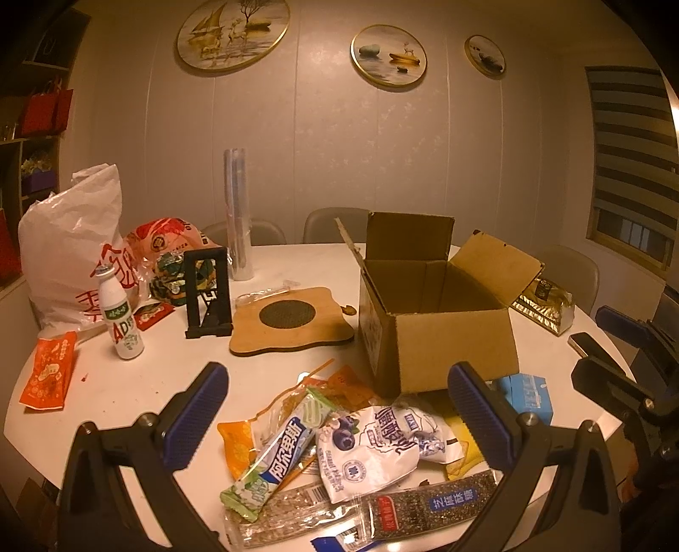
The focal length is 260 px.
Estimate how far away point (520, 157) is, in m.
1.179
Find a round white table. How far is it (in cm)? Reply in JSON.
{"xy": [169, 382], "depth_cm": 26.9}
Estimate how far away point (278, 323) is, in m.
0.398
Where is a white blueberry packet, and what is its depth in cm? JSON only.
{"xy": [364, 445], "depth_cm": 19.4}
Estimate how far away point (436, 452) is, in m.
0.180
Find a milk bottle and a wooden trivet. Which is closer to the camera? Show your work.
Milk bottle: at (121, 314), depth ≈ 26.9 cm
Wooden trivet: at (288, 319), depth ≈ 41.0 cm
Compare the depths: 26.9 < 41.0
Closer: milk bottle
